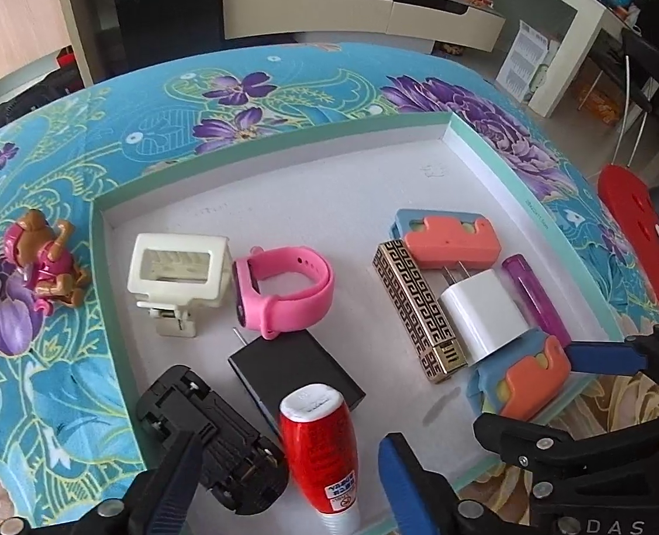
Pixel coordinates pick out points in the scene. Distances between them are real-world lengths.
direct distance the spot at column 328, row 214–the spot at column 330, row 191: 0.9 inches
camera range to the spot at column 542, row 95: 53.8 inches
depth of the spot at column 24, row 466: 4.8 inches
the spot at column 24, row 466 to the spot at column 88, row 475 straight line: 1.8 inches
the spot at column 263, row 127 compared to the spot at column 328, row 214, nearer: The spot at column 328, row 214
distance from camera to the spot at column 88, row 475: 5.1 inches
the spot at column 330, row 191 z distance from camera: 9.8 inches
